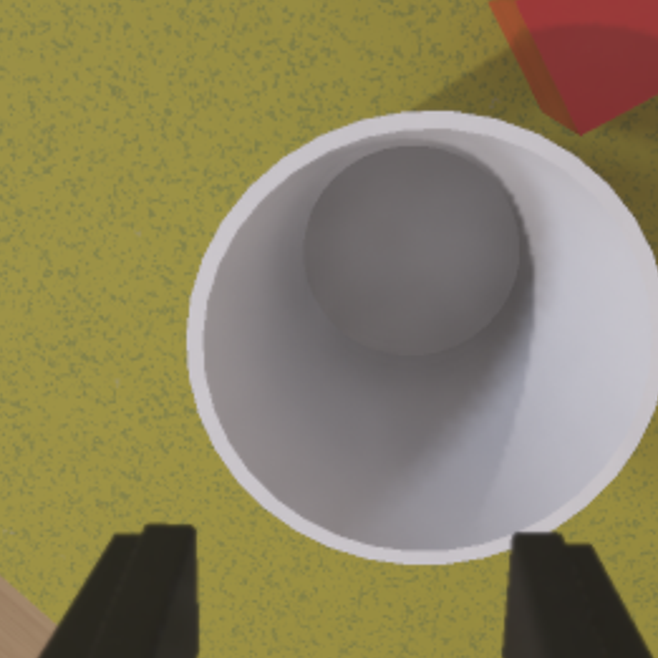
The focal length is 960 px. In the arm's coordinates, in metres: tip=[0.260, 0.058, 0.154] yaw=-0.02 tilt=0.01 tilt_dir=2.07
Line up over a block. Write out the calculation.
Block: at (641, 8)
Where the gripper would land: (364, 249)
Gap right in the image ~ 0.054 m
Gap up in the image ~ 0.062 m
Image right, in the arm's axes = (cos(yaw), sin(yaw)) = (cos(-0.02), sin(-0.02)) = (1.000, -0.020)
Image up, in the arm's axes = (-sin(yaw), cos(yaw)) = (0.020, 1.000)
Move = gap right * image right + gap up * image up = 0.054 * (1.000, -0.020) + 0.062 * (0.020, 1.000) = (0.055, 0.061) m
Target = tip + move = (0.260, 0.058) + (0.055, 0.061) = (0.315, 0.119) m
Length of the move = sqrt(0.055**2 + 0.061**2) = 0.082 m
Lined up before moving (within 0.02 m)? 0.082 >= 0.02, so no
